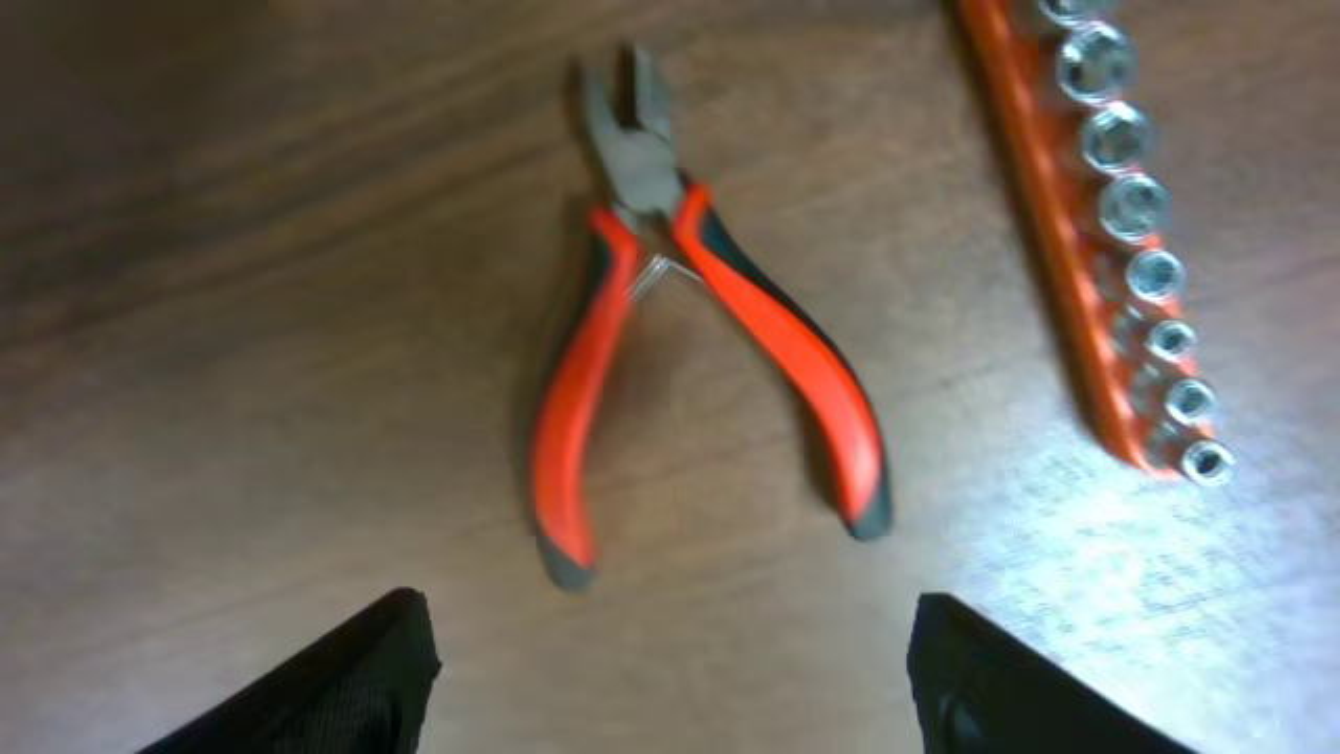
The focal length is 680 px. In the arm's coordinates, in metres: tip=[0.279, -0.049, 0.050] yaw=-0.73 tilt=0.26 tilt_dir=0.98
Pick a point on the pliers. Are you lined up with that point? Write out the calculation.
Pliers: pixel (658, 195)
Where the gripper would land: (674, 482)
Error right in the picture ≈ -0.004 m
Error up in the picture ≈ 0.063 m
Picture right, in the arm's axes = (cos(yaw), sin(yaw)) = (cos(-0.73), sin(-0.73)) = (0.745, -0.667)
Picture up, in the arm's axes = (-sin(yaw), cos(yaw)) = (0.667, 0.745)
Move = error right * picture right + error up * picture up = -0.004 * (0.745, -0.667) + 0.063 * (0.667, 0.745) = (0.039, 0.050) m
Target = tip + move = (0.279, -0.049) + (0.039, 0.050) = (0.318, 0.001) m
Length of the move = sqrt(0.039^2 + 0.050^2) = 0.063 m
Lined up (within 0.02 m)? 0.063 >= 0.02, so no
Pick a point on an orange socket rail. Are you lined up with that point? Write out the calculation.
Orange socket rail: pixel (1012, 49)
Where the gripper would land: (674, 482)
Error right in the picture ≈ 0.061 m
Error up in the picture ≈ 0.089 m
Picture right, in the arm's axes = (cos(yaw), sin(yaw)) = (cos(-0.73), sin(-0.73)) = (0.745, -0.667)
Picture up, in the arm's axes = (-sin(yaw), cos(yaw)) = (0.667, 0.745)
Move = error right * picture right + error up * picture up = 0.061 * (0.745, -0.667) + 0.089 * (0.667, 0.745) = (0.105, 0.026) m
Target = tip + move = (0.279, -0.049) + (0.105, 0.026) = (0.384, -0.023) m
Length of the move = sqrt(0.105^2 + 0.026^2) = 0.108 m
Lined up (within 0.02 m)? 0.108 >= 0.02, so no
